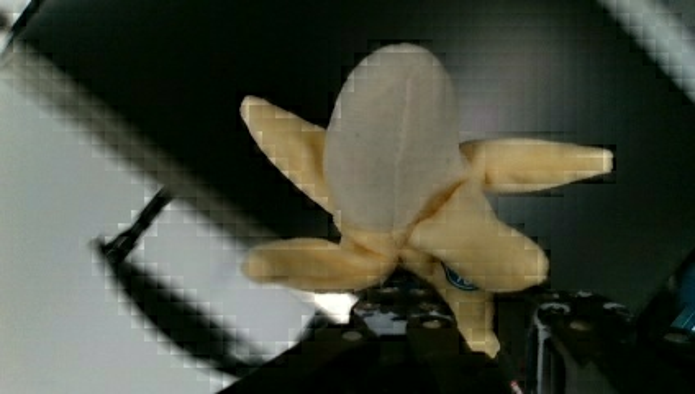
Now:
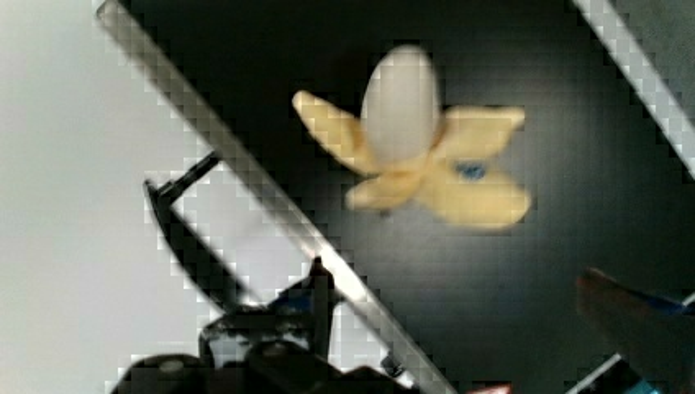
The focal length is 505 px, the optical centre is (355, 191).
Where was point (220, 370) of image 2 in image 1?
on the gripper
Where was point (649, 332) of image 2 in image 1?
on the gripper
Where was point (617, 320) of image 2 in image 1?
on the gripper
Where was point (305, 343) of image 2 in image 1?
on the gripper
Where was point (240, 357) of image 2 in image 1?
on the gripper
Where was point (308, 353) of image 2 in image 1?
on the gripper
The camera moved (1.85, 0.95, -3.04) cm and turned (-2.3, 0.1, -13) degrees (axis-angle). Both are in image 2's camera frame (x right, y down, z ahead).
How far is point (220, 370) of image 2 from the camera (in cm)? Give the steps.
Same point in image 1: it moves with the camera, so can't triangulate
Estimated depth ≈ 10.4 cm
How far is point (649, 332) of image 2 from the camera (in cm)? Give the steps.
Same point in image 1: it moves with the camera, so can't triangulate
Estimated depth ≈ 12.9 cm
